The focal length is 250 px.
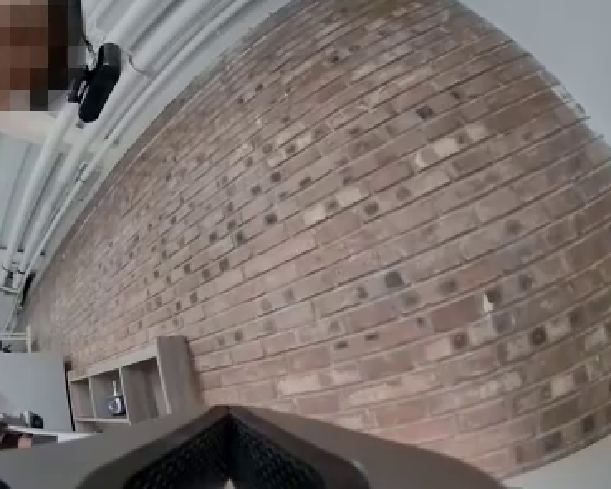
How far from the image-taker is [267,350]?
2.142 ft

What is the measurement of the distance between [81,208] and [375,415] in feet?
6.99

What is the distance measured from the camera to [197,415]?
0.262ft

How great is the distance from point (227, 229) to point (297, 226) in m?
0.25

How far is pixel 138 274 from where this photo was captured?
954 millimetres

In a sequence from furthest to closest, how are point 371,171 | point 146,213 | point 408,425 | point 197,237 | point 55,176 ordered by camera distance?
point 55,176 > point 146,213 > point 197,237 > point 371,171 > point 408,425

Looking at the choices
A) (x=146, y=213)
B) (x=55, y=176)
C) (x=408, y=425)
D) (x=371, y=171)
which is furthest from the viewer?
(x=55, y=176)

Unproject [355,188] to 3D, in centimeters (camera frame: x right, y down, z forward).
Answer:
(13.0, -14.5, 67.8)

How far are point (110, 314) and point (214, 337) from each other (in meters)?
0.76

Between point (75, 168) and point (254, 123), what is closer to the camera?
point (254, 123)

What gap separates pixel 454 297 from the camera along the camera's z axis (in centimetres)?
53.7

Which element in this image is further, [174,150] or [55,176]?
[55,176]

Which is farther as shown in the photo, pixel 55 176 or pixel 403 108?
pixel 55 176

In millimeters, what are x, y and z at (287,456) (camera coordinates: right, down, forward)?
(-1, 64, 61)

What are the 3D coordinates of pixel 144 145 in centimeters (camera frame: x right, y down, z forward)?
(-84.4, -59.3, 118.1)

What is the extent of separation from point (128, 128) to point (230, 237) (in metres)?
1.07

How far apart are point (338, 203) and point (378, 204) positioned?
10.1cm

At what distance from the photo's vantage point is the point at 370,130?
0.70m

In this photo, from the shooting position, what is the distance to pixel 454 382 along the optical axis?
488 mm

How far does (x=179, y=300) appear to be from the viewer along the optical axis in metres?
0.82

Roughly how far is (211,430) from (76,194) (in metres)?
1.95

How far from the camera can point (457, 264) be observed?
21.68 inches

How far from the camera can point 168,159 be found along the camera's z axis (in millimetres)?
1046
